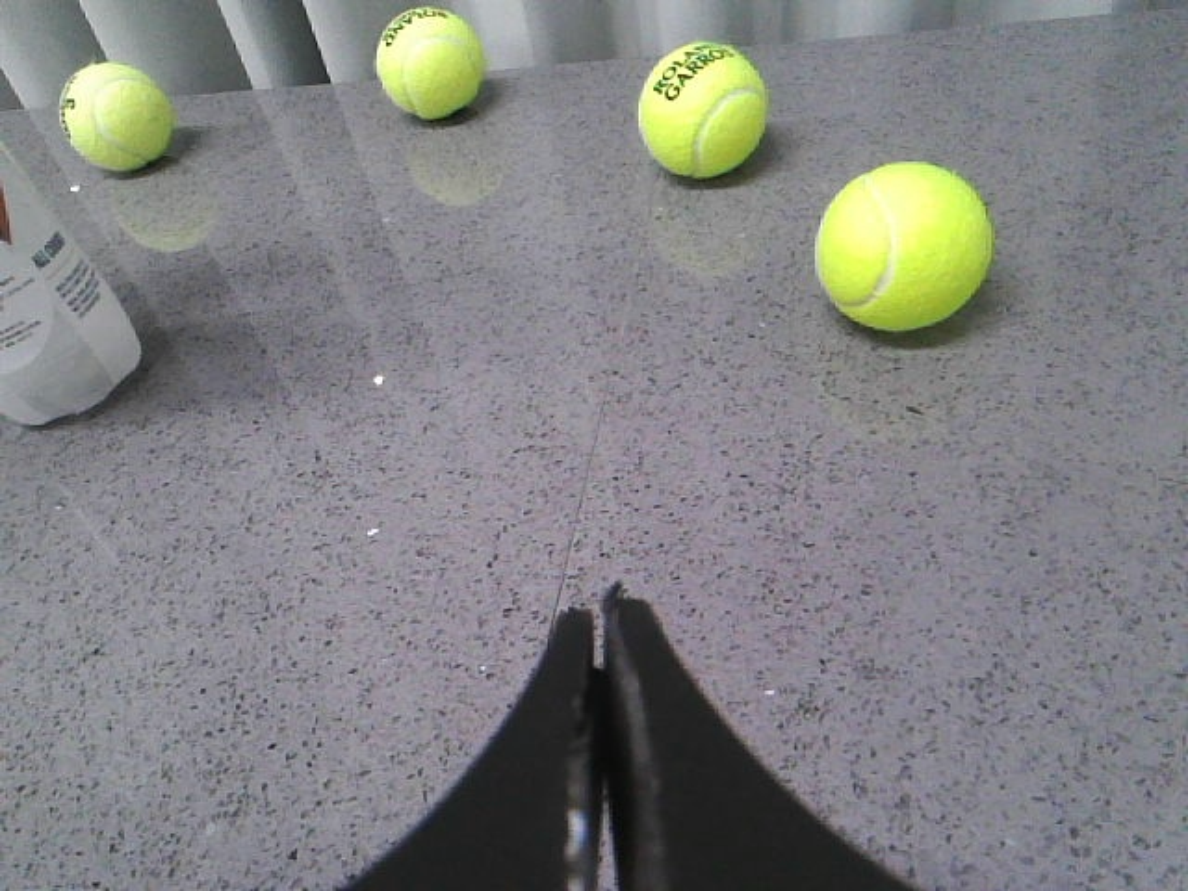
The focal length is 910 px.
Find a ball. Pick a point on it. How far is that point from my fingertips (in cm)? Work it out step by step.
Where the fingertips would meet: pixel (611, 674), depth ≈ 11.7 cm
Ball: pixel (904, 236), depth ≈ 34.7 cm
Ahead = object depth - fingertip depth = 34.7 - 11.7 = 23.0 cm
Right of the fingertips ≈ 11.7 cm
Down from the fingertips ≈ -10.3 cm
Distance = sqrt(ahead^2 + right^2 + down^2) = sqrt(23.0^2 + 11.7^2 + (-10.3)^2) = 27.8 cm
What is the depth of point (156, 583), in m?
0.35
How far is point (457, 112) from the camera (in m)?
0.61
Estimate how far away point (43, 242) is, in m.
0.38
